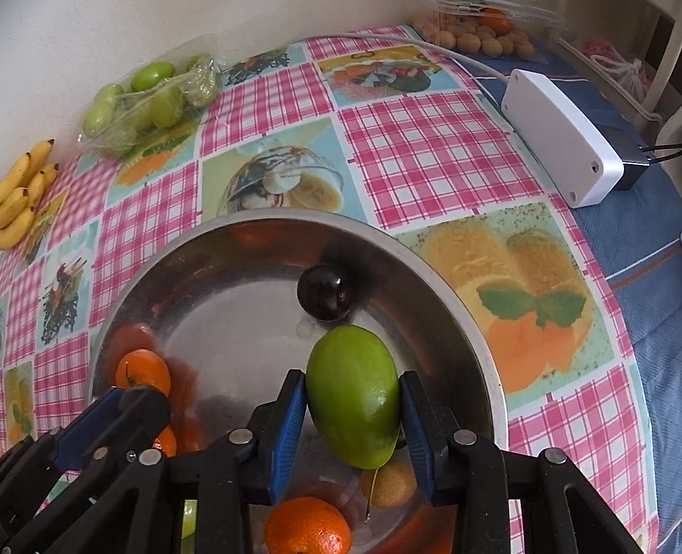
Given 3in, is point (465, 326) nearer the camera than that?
No.
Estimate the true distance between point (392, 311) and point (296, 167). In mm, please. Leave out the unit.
128
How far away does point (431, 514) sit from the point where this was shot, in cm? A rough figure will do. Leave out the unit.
11
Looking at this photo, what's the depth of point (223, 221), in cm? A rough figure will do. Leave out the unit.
16
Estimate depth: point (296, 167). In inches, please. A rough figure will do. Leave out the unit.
8
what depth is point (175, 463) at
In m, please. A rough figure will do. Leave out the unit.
0.07
